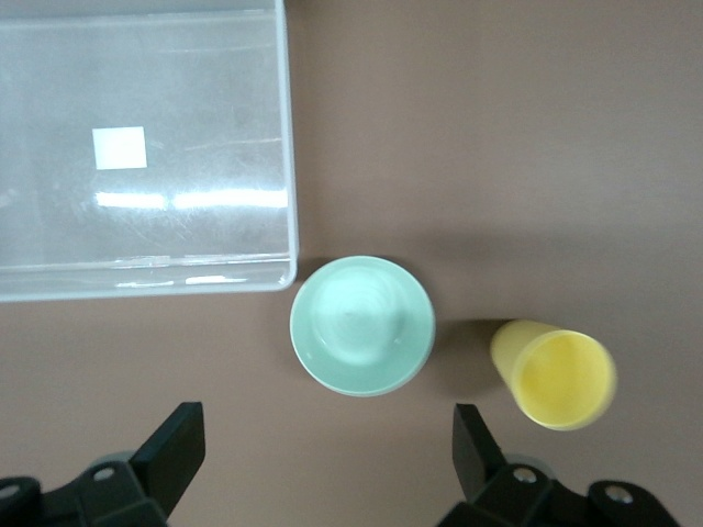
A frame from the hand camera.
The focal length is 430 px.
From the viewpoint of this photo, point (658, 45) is 37.5 cm away.
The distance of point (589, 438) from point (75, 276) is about 51.7 cm.
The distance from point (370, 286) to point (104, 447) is 30.3 cm.
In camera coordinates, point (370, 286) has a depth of 39.6 cm.
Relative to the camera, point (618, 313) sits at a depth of 40.2 cm.
